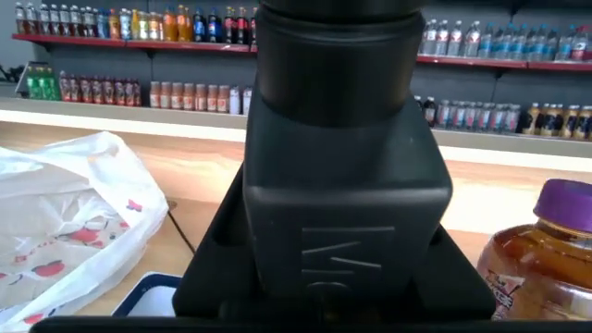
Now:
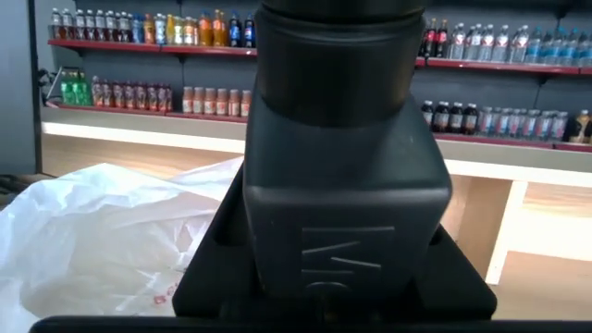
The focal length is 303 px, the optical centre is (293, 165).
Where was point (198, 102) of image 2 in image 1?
[165, 96]
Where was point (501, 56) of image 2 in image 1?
[456, 51]
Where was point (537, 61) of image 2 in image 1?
[490, 56]
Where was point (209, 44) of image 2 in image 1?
[174, 39]
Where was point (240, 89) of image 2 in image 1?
[206, 84]
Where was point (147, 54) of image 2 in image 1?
[114, 49]
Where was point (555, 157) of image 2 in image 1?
hidden
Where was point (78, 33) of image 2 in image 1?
[42, 28]
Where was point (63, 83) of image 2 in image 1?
[29, 78]
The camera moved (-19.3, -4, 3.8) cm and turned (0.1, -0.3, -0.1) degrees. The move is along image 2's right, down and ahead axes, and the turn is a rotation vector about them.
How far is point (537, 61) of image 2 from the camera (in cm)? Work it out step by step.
Same point in image 1: (490, 56)
Lens distortion: small
Without the rotation = (490, 56) rotated by (-0.1, 0.3, 0.1) degrees = (492, 57)
Parallax in x = 492 - 537 = -45 px
Pixels from centre = 492 - 293 = 199 px
Depth = (focal length · move right - pixels from centre · move ahead) / parallax = (303 · (-19.3) - 199 · 3.8) / (-45) = (-5847.9 - 756.2) / (-45) = -6604.1 / (-45) = 146.8 cm
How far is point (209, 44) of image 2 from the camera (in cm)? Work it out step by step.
Same point in image 1: (174, 39)
Lens distortion: small
Without the rotation = (174, 39) rotated by (-0.1, 0.3, 0.1) degrees = (176, 40)
Parallax in x = 176 - 209 = -33 px
Pixels from centre = 176 - 293 = -117 px
Depth = (focal length · move right - pixels from centre · move ahead) / parallax = (303 · (-19.3) - (-117) · 3.8) / (-33) = (-5847.9 - (-444.6)) / (-33) = -5403.3 / (-33) = 163.7 cm
